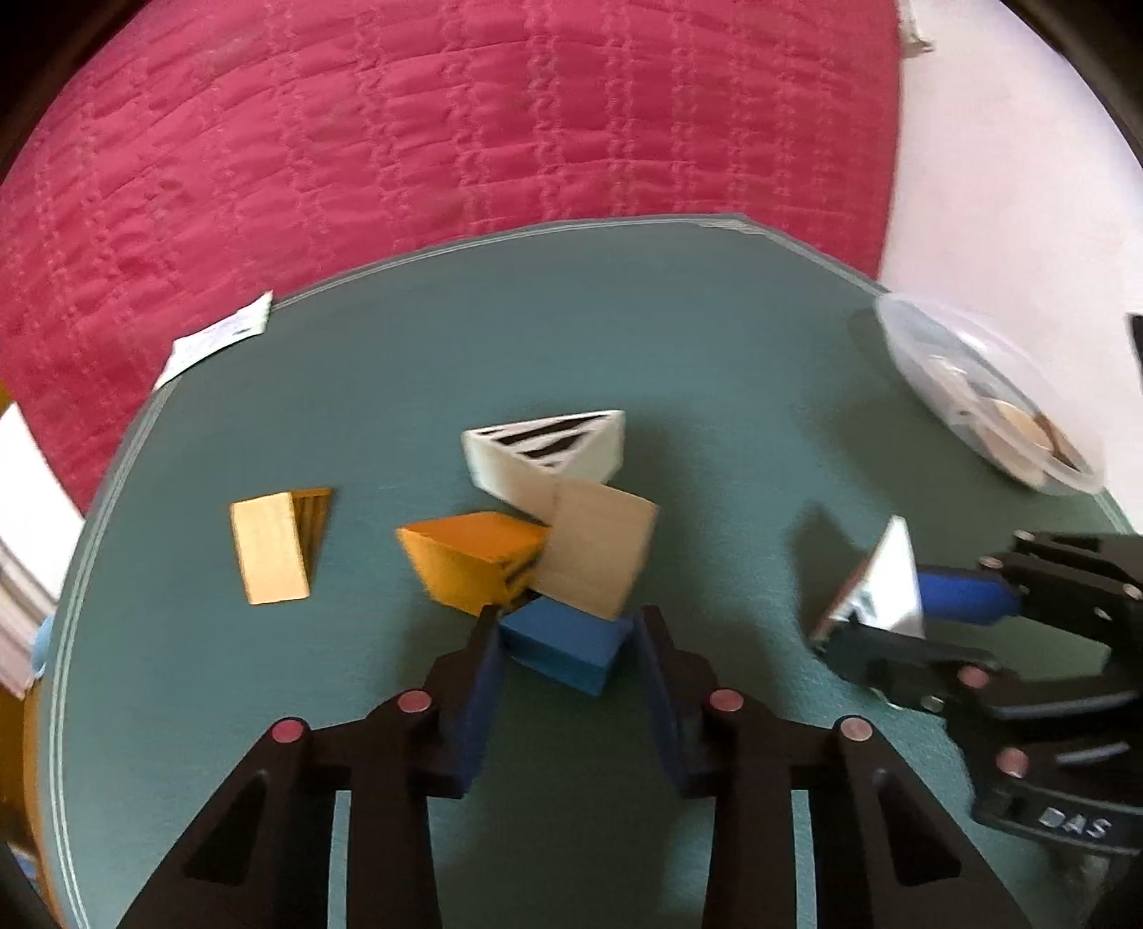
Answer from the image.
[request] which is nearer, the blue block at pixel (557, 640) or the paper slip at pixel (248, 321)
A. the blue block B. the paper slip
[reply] A
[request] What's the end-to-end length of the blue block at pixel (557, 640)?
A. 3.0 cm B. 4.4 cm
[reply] A
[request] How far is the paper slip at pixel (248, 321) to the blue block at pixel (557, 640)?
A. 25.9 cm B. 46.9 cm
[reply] B
